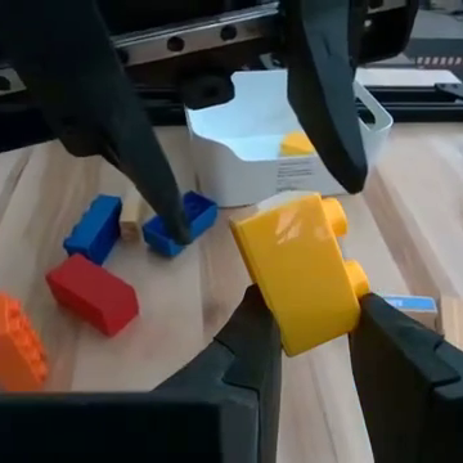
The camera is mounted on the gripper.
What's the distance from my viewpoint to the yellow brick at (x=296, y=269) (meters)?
0.089 meters

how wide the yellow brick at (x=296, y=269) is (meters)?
0.019 meters

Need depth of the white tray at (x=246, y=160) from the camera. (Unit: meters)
0.379 meters

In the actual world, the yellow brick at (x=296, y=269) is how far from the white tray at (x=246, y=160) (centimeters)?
30.2 centimeters

